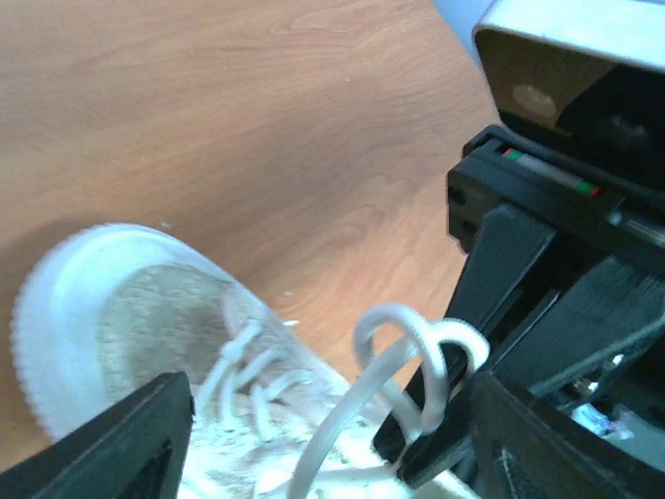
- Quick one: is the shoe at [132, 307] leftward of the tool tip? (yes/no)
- yes
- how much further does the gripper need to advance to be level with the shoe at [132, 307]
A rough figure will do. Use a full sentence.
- Depth-wise, along the approach, the shoe at [132, 307] lies in front of the fingers by 7 cm.
